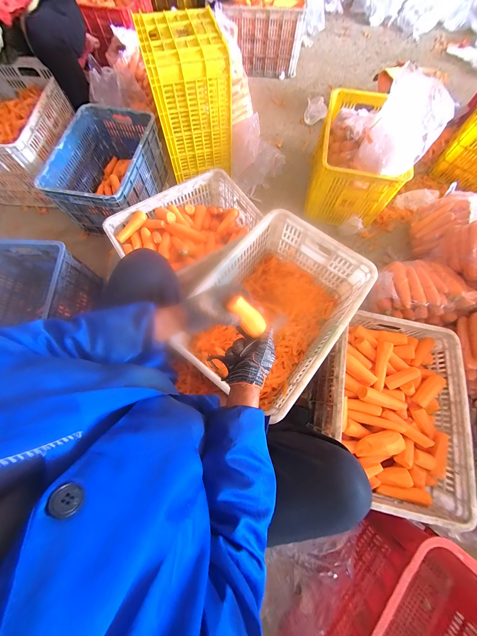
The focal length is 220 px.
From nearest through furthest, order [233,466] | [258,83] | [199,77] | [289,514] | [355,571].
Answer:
[233,466]
[289,514]
[355,571]
[199,77]
[258,83]

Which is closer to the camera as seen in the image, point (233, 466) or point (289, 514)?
point (233, 466)

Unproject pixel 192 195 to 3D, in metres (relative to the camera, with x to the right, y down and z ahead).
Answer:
(-0.204, -0.537, 0.946)

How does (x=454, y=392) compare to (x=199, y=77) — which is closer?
(x=454, y=392)

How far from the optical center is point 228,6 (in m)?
1.35

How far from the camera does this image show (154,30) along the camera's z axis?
2.713 feet

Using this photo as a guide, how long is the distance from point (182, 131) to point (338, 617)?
1741 mm

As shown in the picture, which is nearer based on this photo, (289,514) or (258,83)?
(289,514)

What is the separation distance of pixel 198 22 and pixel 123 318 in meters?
1.25

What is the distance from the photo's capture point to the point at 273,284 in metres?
0.99

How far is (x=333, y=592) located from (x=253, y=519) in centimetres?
59.6

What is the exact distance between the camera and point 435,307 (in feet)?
2.76

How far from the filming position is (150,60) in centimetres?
75.5

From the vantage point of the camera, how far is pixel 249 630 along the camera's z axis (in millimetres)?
215

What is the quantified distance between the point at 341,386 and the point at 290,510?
14.55 inches

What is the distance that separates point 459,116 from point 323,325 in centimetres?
189.3

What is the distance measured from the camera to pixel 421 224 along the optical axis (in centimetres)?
107.4

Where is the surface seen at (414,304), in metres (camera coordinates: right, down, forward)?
(0.683, -0.054, 0.838)

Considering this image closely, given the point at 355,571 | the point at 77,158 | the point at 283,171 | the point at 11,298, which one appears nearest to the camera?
the point at 355,571

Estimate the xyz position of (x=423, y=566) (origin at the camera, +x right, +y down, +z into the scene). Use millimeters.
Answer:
(645, 869, 753)

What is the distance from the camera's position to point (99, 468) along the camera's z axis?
0.18 meters

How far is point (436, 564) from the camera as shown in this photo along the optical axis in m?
0.72

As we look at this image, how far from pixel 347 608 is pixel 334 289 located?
974 millimetres
